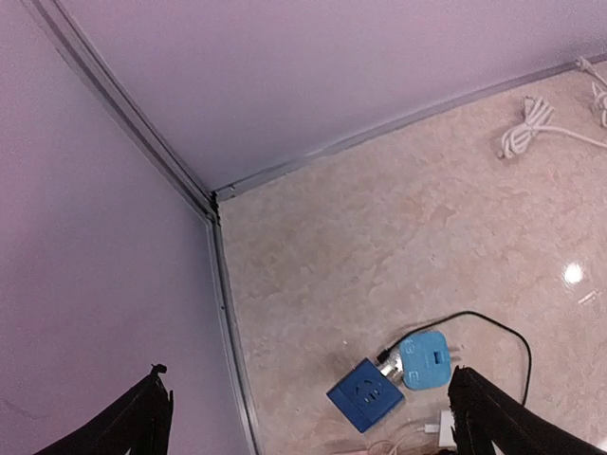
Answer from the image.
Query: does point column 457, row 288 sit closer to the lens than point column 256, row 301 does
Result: yes
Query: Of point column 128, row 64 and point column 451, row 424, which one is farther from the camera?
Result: That's point column 128, row 64.
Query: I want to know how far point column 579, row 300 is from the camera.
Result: I'd say 325 millimetres.
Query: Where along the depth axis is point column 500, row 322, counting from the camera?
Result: Maybe 353 millimetres.
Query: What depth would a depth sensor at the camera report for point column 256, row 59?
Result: About 437 millimetres from the camera.
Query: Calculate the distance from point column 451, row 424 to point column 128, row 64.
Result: Somewhere around 598 millimetres.
